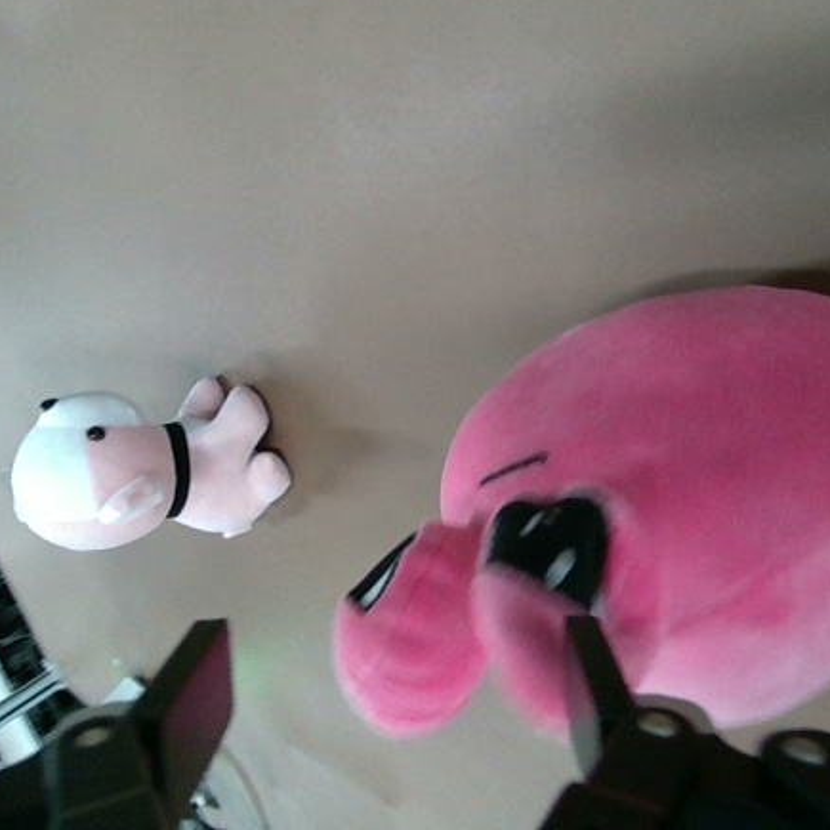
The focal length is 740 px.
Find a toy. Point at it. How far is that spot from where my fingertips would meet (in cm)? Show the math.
Where the fingertips would meet: pixel (396, 644), depth: about 16.4 cm
Toy: pixel (103, 476), depth: about 48.8 cm
Forward = object depth - fingertip depth = 48.8 - 16.4 = 32.4 cm
Right of the fingertips: about -21.6 cm
Down from the fingertips: about 0.7 cm
Total distance = sqrt(forward^2 + right^2 + down^2) = sqrt(32.4^2 + (-21.6)^2 + 0.7^2) = 38.9 cm
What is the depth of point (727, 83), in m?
0.268
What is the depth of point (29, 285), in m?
0.823
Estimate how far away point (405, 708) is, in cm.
19.6
